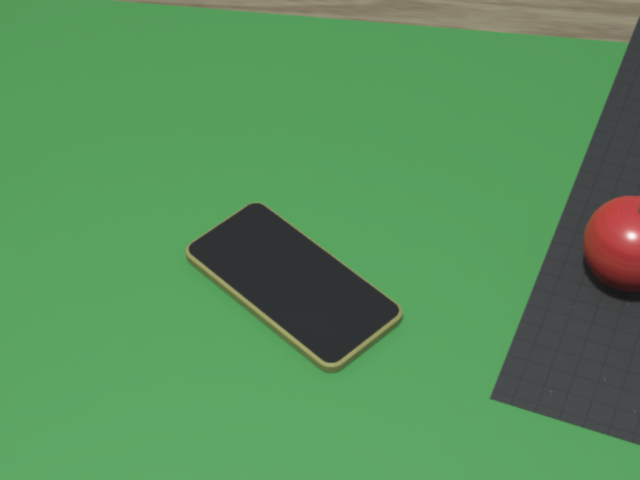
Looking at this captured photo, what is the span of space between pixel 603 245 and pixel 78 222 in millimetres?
365

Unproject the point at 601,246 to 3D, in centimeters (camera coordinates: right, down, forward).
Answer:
(18.3, 0.4, 88.6)

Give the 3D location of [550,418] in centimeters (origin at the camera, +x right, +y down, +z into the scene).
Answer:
(14.3, 11.1, 84.7)

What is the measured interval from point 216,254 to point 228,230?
0.078 ft

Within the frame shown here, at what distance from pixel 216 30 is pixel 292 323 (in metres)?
0.326

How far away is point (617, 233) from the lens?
88.0 cm

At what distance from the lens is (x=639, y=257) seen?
87.6 cm

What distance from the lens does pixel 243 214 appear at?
3.146 feet

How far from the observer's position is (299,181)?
0.993m

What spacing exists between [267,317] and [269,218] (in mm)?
90

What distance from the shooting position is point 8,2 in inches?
45.02

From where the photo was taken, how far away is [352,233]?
95.7 cm

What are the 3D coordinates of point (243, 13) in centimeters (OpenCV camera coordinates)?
(-6.3, -18.8, 113.1)

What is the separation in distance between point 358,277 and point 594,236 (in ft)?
0.519

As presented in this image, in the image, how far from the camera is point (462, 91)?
3.479 ft

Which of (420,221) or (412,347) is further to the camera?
(420,221)

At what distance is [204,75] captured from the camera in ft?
3.531

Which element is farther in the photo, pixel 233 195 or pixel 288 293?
pixel 233 195

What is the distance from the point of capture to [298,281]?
91.5 centimetres

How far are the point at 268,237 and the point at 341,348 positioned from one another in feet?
0.362
